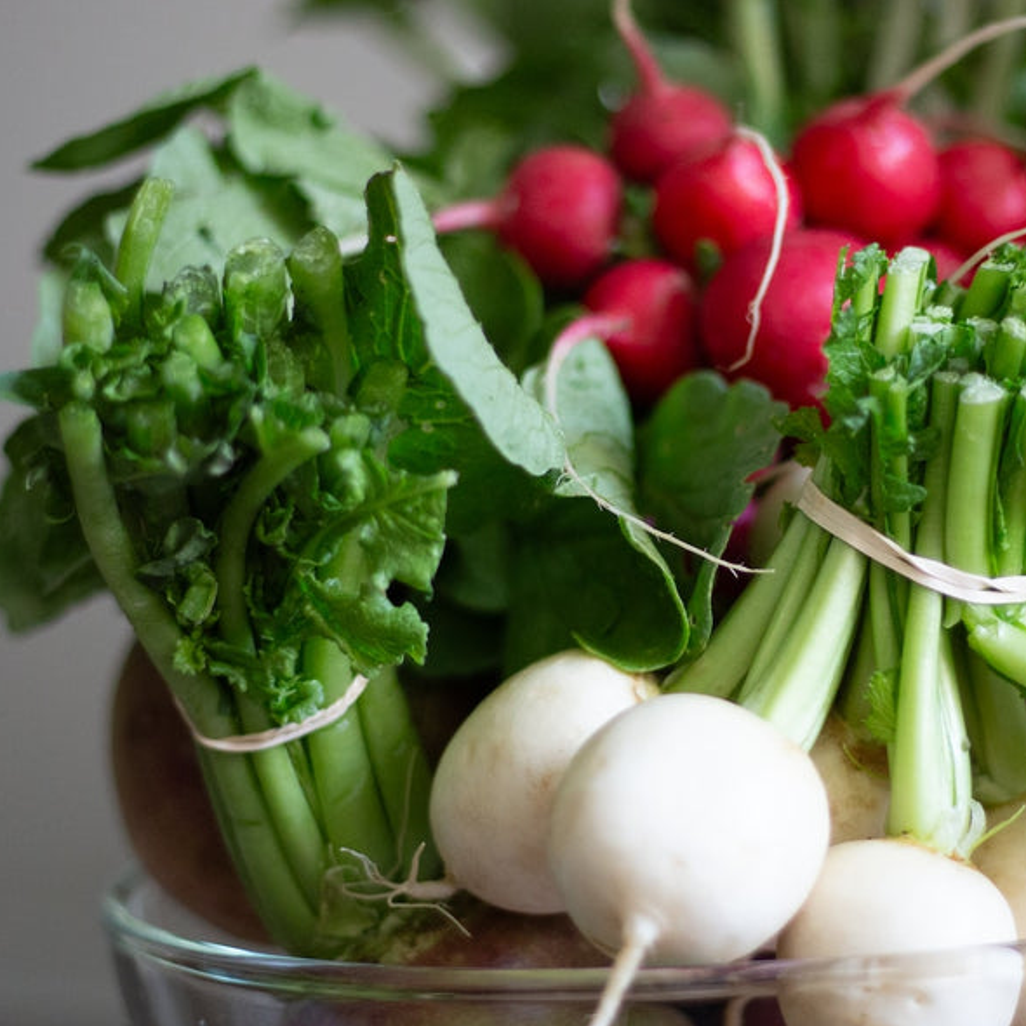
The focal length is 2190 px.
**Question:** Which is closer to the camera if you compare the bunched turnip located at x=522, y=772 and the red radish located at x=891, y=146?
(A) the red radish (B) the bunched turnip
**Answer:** B

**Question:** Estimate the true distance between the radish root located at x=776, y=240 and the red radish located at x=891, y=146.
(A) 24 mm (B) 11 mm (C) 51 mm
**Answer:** C

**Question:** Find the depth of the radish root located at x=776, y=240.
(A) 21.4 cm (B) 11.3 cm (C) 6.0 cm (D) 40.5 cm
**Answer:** D

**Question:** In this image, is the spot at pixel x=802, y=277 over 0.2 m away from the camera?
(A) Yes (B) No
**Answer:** A

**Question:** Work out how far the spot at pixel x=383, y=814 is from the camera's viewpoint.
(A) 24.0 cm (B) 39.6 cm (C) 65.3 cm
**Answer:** B

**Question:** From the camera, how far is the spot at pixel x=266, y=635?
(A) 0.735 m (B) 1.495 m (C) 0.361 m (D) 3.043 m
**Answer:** C

